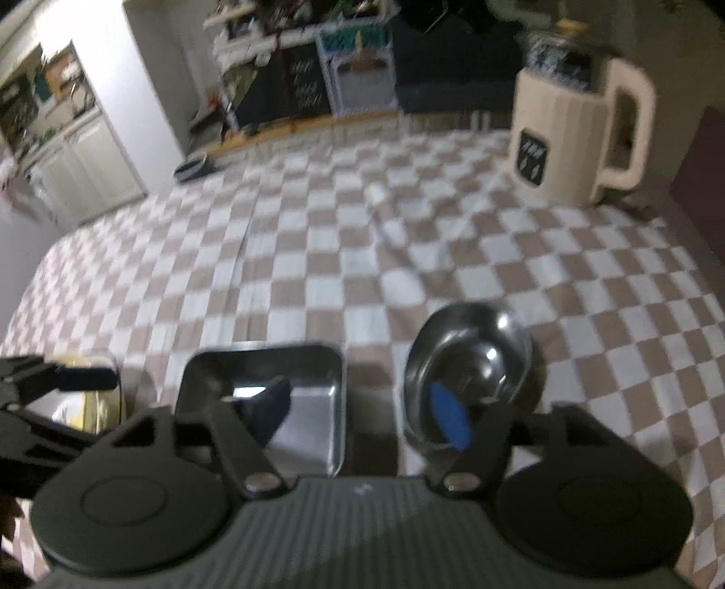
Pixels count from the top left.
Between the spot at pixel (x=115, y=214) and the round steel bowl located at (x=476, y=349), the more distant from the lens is the spot at pixel (x=115, y=214).
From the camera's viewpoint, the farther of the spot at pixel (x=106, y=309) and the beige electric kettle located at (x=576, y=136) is the spot at pixel (x=106, y=309).
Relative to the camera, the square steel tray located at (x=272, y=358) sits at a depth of 255 mm.
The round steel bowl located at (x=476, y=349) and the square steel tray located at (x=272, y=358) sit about 161 mm from each other.
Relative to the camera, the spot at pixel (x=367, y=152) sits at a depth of 488 mm.
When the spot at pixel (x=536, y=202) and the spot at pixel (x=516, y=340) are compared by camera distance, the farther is the spot at pixel (x=536, y=202).
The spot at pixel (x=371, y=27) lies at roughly 1349 mm from the camera.
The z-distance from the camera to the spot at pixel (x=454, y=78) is 1501 mm.
